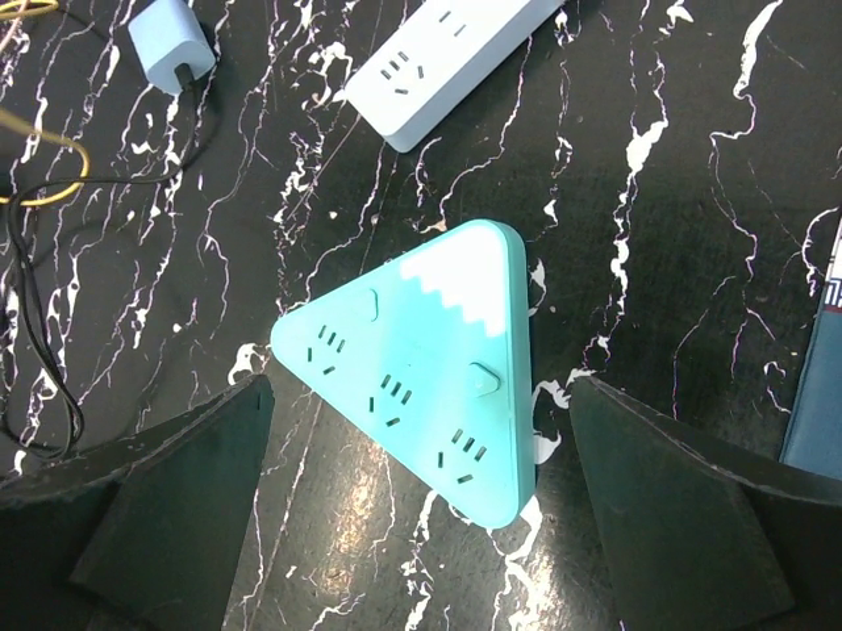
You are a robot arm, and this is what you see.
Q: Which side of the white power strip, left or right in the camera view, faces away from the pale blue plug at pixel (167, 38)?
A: Right.
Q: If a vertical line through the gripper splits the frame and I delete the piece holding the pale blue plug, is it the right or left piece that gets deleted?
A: Left.
